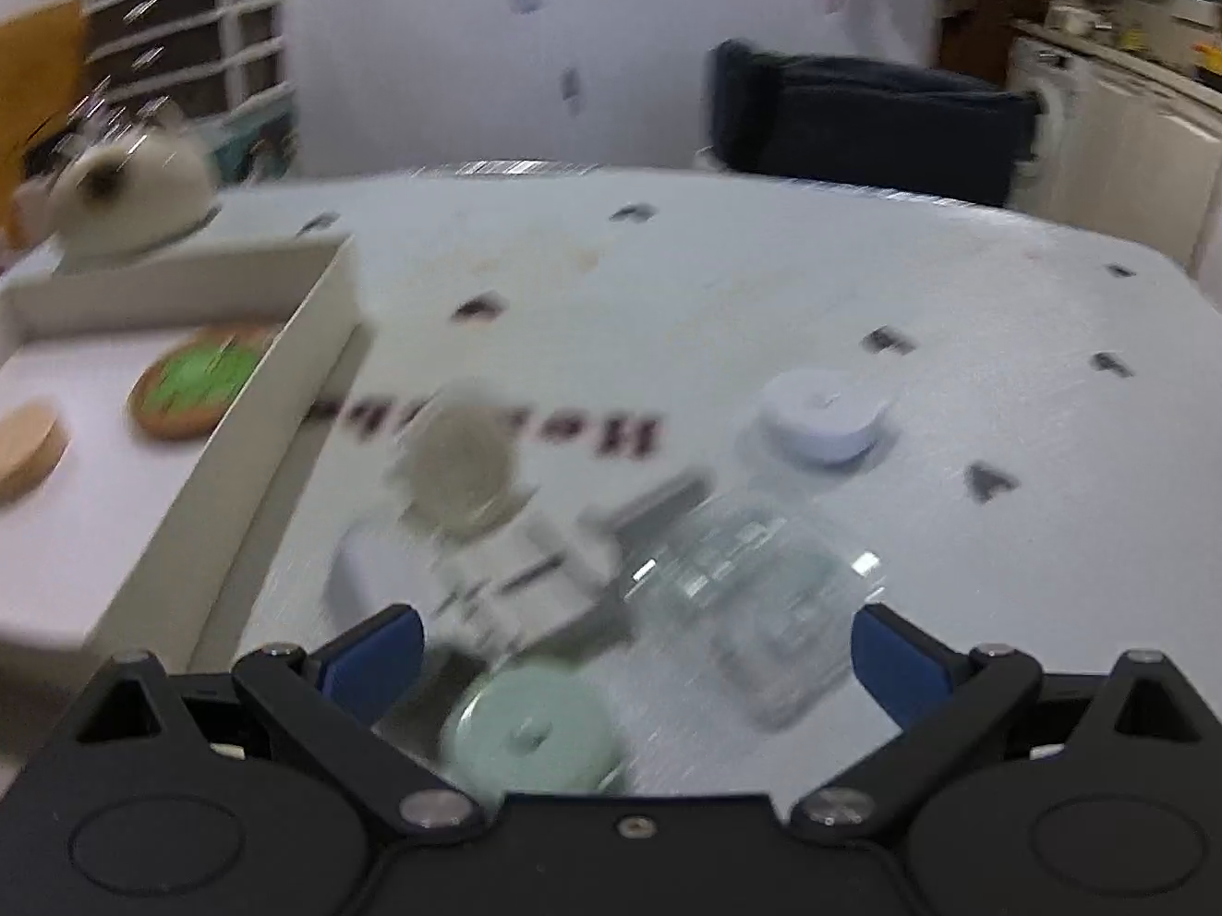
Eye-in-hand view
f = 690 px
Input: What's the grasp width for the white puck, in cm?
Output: ~5.8 cm
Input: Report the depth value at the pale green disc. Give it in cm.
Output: ~18.0 cm
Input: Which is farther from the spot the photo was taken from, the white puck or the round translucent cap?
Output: the white puck
